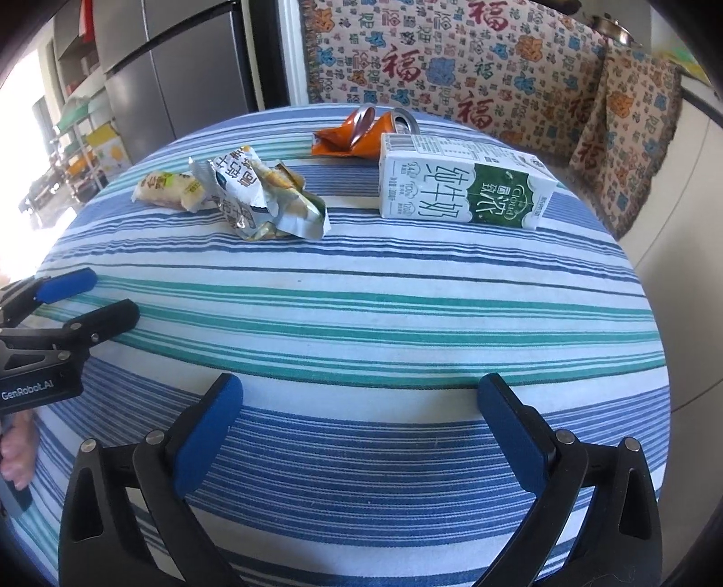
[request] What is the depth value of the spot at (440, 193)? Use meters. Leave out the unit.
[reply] 0.15
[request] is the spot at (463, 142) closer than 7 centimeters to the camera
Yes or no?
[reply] no
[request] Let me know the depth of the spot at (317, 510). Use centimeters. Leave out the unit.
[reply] 8
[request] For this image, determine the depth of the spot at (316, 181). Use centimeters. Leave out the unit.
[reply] 20
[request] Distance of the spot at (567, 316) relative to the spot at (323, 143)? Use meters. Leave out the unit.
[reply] 0.22
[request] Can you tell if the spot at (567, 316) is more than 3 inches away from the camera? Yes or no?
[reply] yes
